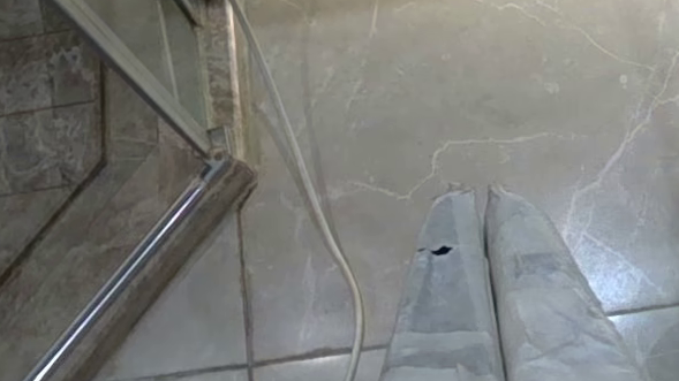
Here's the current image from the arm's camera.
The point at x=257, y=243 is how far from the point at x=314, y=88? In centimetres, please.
I get 15.6 centimeters.
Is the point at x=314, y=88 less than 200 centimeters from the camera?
yes
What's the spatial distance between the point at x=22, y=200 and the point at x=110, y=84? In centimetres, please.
~12.7 centimeters
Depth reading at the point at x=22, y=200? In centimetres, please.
Looks like 66.6 centimeters.
